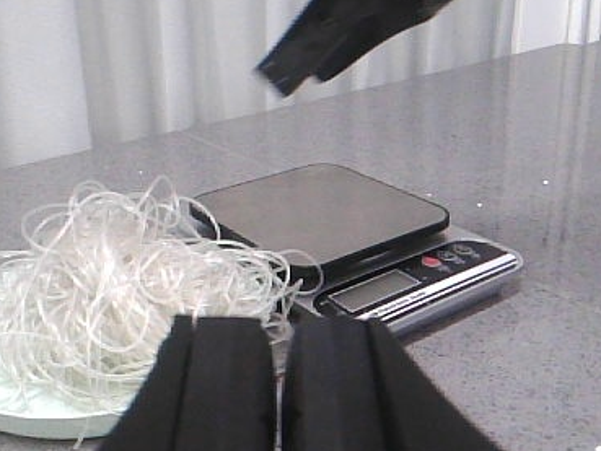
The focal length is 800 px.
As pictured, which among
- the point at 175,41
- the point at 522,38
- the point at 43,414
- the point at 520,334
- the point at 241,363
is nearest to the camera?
the point at 241,363

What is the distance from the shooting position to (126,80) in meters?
0.838

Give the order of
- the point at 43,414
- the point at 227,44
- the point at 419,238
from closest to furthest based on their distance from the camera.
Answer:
the point at 43,414 < the point at 419,238 < the point at 227,44

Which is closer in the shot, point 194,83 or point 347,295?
point 347,295

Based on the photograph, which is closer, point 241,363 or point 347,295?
point 241,363

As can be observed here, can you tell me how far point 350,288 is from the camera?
1.532ft

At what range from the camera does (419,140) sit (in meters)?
0.809

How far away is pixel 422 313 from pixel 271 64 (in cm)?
16.2

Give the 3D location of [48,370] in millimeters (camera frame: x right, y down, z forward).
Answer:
(-123, 71, 393)

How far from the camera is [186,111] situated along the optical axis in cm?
86.9

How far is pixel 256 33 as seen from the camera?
2.966 feet

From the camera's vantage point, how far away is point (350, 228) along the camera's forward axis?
0.515 m

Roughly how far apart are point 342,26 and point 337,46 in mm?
11

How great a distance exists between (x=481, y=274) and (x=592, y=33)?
0.892 meters

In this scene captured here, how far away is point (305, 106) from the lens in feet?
3.065

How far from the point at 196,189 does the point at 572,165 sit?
33.9 cm

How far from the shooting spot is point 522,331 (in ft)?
1.533

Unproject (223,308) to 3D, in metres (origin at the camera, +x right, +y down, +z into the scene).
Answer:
(-0.038, 0.042, 0.402)

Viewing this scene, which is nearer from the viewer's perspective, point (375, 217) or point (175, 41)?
point (375, 217)

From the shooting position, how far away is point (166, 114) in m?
0.853

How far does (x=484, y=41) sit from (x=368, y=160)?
0.485 m

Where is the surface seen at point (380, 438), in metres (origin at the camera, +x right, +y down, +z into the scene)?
(0.009, 0.024, 0.091)

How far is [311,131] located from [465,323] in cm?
41.2
